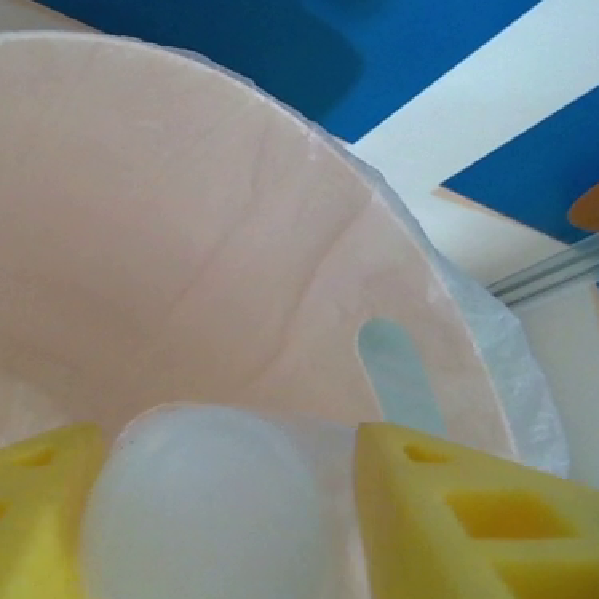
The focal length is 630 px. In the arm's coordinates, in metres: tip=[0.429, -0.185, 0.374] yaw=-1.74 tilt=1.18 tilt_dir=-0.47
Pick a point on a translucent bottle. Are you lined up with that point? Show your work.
Translucent bottle: at (203, 513)
Where the gripper would land, going straight down: (228, 456)
Error right in the image: about -0.011 m
Error up in the image: about -0.011 m
Image right, in the arm's axes = (cos(yaw), sin(yaw)) = (cos(-1.74), sin(-1.74)) = (-0.168, -0.986)
Image up, in the arm's axes = (-sin(yaw), cos(yaw)) = (0.986, -0.168)
Move = error right * image right + error up * image up = -0.011 * (-0.168, -0.986) + (-0.011) * (0.986, -0.168) = (-0.009, 0.013) m
Target = tip + move = (0.429, -0.185) + (-0.009, 0.013) = (0.420, -0.172) m
Length of the move = sqrt((-0.009)^2 + 0.013^2) = 0.016 m
Lined up (within 0.02 m)? 0.016 < 0.02, so yes
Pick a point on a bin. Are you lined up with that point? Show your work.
Bin: at (107, 208)
Where the gripper would land, going straight down: (228, 456)
Error right in the image: about 0.033 m, ignoring height (the point only appears left of the landing spot because of the viewpoint)
Error up in the image: about 0.147 m
Image right, in the arm's axes = (cos(yaw), sin(yaw)) = (cos(-1.74), sin(-1.74)) = (-0.168, -0.986)
Image up, in the arm's axes = (-sin(yaw), cos(yaw)) = (0.986, -0.168)
Move = error right * image right + error up * image up = 0.033 * (-0.168, -0.986) + 0.147 * (0.986, -0.168) = (0.139, -0.057) m
Target = tip + move = (0.429, -0.185) + (0.139, -0.057) = (0.568, -0.242) m
Length of the move = sqrt(0.139^2 + (-0.057)^2) = 0.150 m
Lined up (within 0.02 m)? 0.150 >= 0.02, so no
